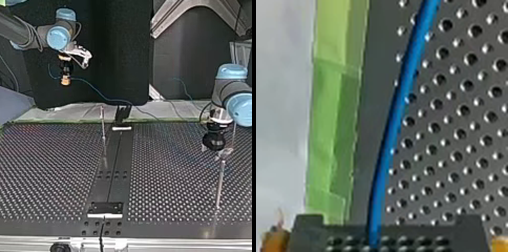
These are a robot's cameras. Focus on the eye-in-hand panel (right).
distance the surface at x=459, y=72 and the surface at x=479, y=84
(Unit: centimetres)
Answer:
1.6 cm
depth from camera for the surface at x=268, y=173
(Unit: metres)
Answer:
0.544 m
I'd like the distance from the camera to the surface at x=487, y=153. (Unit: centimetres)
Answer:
43.9 cm
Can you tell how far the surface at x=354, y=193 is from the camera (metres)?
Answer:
0.510 m
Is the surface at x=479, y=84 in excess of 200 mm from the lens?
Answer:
yes
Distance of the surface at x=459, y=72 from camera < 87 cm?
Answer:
yes
